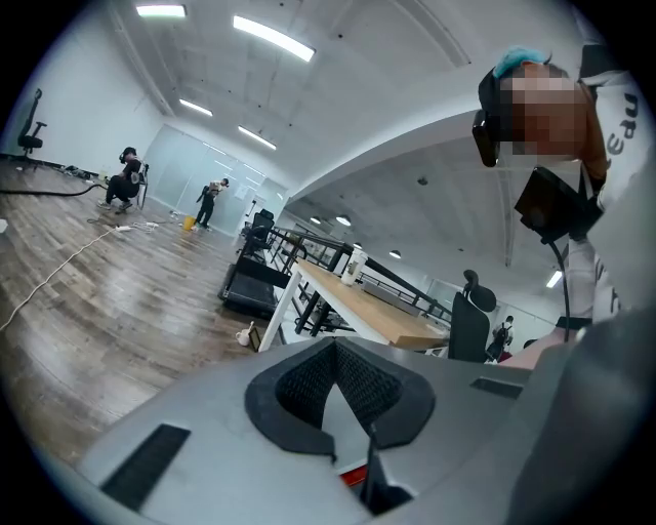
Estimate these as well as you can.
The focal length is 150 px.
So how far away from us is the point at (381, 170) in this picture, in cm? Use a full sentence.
Measured from the camera, the point at (381, 170) is 342.3 cm away.

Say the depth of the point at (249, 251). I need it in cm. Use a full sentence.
The range from the camera to the point at (249, 251) is 320.9 cm.

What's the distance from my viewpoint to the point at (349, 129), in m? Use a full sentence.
Relative to the camera, the point at (349, 129) sits at a depth of 2.700 m.

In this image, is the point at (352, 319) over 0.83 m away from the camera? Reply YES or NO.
NO.

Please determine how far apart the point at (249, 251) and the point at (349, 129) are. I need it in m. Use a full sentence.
The vector from the point at (249, 251) to the point at (349, 129) has a length of 3.433 m.

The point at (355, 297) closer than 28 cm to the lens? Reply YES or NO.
NO.

